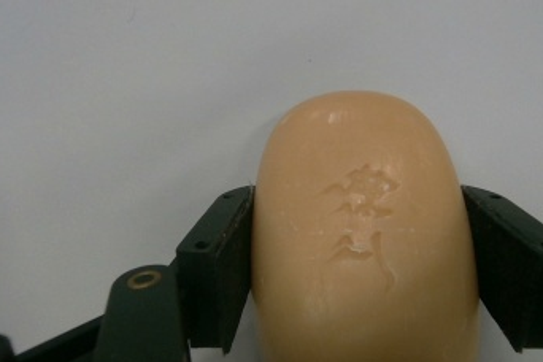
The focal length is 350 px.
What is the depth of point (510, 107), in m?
0.123
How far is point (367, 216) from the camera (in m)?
0.076
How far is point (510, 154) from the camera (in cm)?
11.6
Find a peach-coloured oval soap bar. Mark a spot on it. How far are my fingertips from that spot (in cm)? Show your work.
Where the fingertips would meet: at (350, 213), depth: about 11.4 cm
Peach-coloured oval soap bar: at (365, 281), depth: about 7.0 cm
Forward = object depth - fingertip depth = 7.0 - 11.4 = -4.4 cm
Right of the fingertips: about 0.0 cm
Down from the fingertips: about 1.1 cm
Total distance = sqrt(forward^2 + right^2 + down^2) = sqrt((-4.4)^2 + 0.0^2 + 1.1^2) = 4.5 cm
